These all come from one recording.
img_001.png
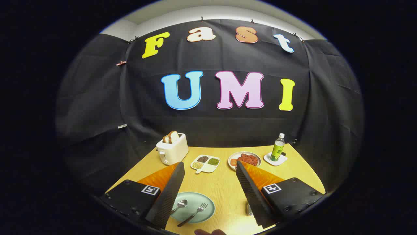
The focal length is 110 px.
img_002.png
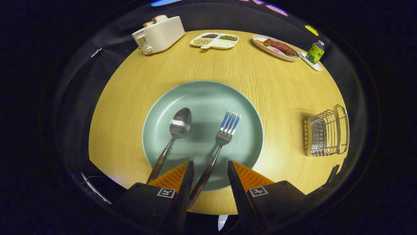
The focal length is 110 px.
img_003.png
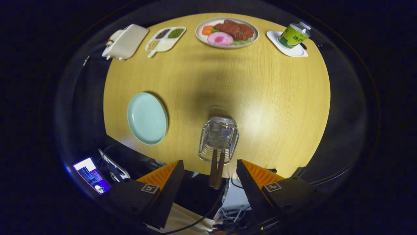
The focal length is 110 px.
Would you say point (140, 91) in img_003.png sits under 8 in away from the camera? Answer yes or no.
No
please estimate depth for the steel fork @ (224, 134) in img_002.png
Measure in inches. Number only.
6.9
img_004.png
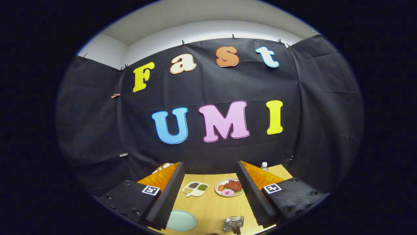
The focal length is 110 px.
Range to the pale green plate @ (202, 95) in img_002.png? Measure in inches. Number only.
7.8
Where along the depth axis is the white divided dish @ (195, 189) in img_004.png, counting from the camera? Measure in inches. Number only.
23.1
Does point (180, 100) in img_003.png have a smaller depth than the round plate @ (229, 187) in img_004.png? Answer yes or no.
Yes
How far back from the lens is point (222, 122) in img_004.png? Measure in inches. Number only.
31.3
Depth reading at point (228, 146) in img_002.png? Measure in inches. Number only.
6.7
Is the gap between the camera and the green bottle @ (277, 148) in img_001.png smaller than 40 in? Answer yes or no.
Yes
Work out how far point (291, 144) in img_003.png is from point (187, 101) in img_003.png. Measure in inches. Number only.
14.6
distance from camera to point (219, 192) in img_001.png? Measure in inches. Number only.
15.0
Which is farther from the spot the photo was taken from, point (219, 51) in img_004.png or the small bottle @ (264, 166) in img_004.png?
point (219, 51) in img_004.png
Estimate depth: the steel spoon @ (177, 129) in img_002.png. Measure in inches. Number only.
7.1
